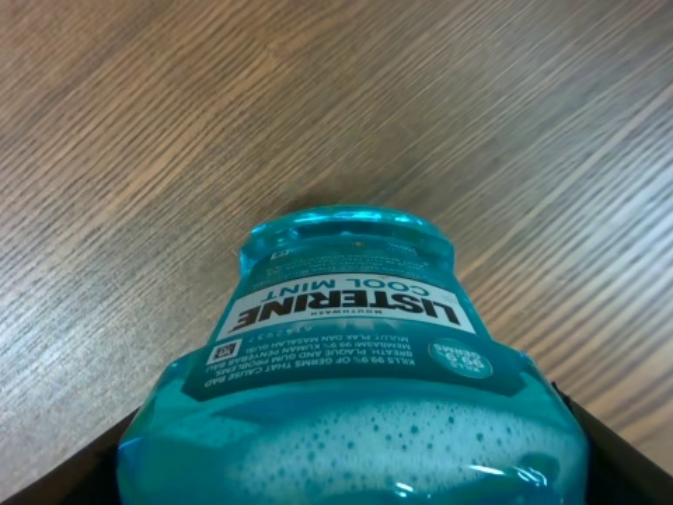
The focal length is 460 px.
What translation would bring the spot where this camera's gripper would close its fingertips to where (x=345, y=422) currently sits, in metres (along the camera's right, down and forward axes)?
(-0.003, -0.011, -0.034)

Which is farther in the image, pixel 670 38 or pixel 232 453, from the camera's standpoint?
pixel 670 38

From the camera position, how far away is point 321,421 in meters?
0.061

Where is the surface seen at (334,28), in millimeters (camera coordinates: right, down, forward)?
(-1, -94, 192)

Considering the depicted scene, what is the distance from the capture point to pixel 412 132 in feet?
0.661

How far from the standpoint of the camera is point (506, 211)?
0.211 meters

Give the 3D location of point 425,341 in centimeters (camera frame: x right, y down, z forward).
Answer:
(1.5, 1.5, 7.4)

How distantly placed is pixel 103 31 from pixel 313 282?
6.29 inches

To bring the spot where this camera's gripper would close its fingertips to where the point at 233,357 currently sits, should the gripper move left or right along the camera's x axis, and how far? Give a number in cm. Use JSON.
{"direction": "left", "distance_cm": 2.1}

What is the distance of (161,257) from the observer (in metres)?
0.201

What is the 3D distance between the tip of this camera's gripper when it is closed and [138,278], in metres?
0.141

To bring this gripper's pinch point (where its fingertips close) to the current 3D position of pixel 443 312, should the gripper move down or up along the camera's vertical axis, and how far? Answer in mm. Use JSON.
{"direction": "up", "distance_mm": 23}

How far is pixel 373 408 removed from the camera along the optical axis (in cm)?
6.2

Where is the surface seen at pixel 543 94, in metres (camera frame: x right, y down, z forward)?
(0.095, -0.073, 0.204)

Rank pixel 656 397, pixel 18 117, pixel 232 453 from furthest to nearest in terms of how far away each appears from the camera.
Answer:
pixel 656 397
pixel 18 117
pixel 232 453

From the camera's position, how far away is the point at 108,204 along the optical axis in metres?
0.196

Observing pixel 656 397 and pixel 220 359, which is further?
pixel 656 397

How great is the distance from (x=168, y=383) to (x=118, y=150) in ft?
0.483

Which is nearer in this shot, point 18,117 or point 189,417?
point 189,417

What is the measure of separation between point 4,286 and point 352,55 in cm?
17.7

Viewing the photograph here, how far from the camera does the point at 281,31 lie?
0.624ft

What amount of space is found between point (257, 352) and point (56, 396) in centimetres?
18.1

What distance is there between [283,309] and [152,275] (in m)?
0.138

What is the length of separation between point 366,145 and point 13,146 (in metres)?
0.145

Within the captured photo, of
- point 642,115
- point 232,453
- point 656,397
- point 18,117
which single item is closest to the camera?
point 232,453

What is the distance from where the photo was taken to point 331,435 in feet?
0.199

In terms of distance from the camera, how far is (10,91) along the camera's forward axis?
186 millimetres
